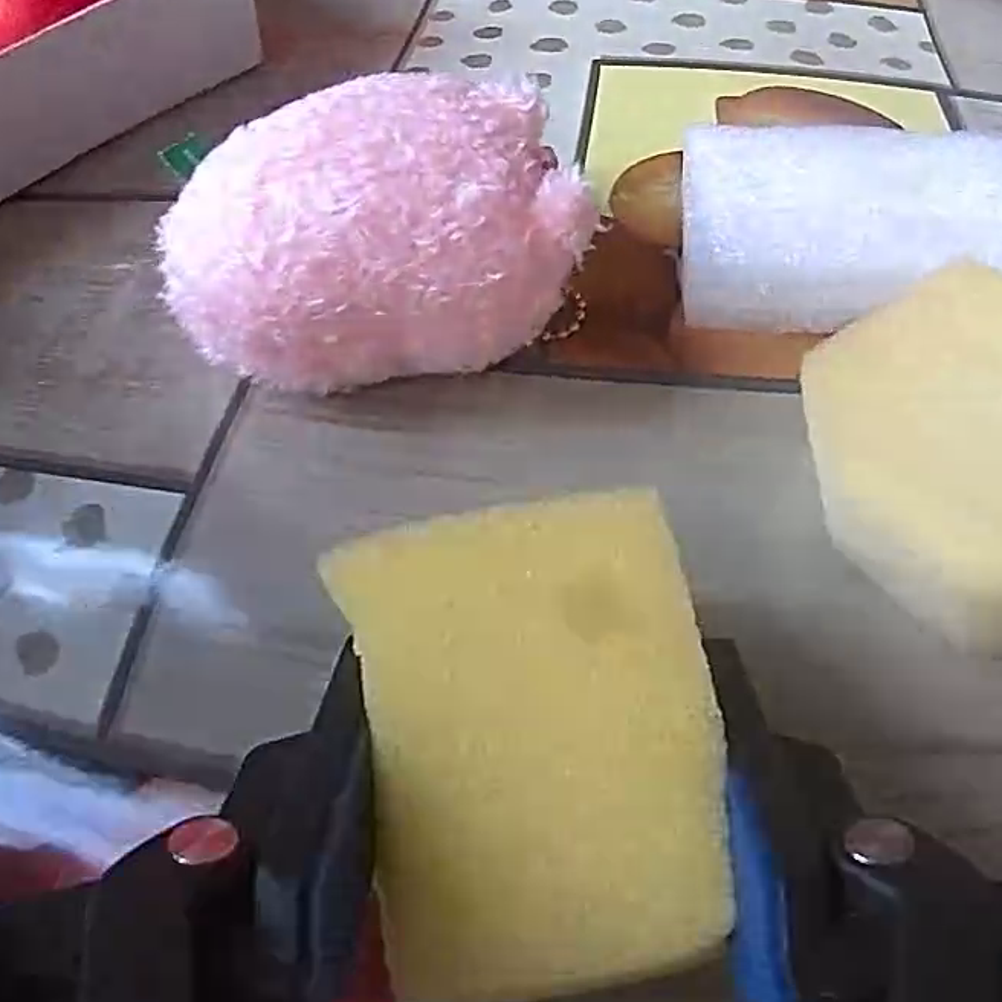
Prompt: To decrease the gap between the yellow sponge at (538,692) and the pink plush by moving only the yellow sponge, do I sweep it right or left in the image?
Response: left

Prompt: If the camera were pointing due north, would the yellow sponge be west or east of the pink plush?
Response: east

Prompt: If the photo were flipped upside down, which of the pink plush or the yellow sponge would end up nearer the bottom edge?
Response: the pink plush

